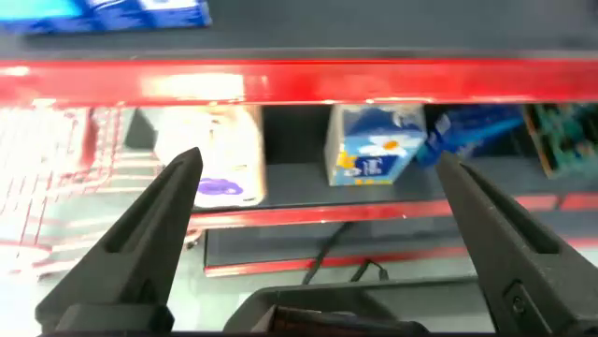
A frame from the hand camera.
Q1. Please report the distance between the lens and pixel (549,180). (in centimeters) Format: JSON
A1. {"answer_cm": 67.4}

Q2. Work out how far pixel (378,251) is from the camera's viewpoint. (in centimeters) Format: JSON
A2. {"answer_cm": 103.3}

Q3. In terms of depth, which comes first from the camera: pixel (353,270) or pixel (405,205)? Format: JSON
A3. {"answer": "pixel (405,205)"}

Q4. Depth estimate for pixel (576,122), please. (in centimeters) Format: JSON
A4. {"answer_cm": 64.6}

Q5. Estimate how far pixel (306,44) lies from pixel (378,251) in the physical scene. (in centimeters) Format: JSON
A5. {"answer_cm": 89.5}

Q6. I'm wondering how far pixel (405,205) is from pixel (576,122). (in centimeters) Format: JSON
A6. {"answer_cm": 40.6}

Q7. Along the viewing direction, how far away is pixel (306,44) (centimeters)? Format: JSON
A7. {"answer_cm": 26.6}

